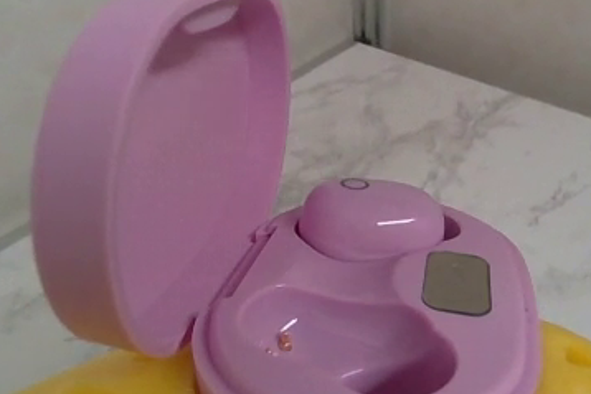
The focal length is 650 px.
direct distance the seated pink earbud at column 355, row 220–the lid at column 164, row 117: 1 in
the lid at column 164, row 117 depth from viewpoint: 3 in
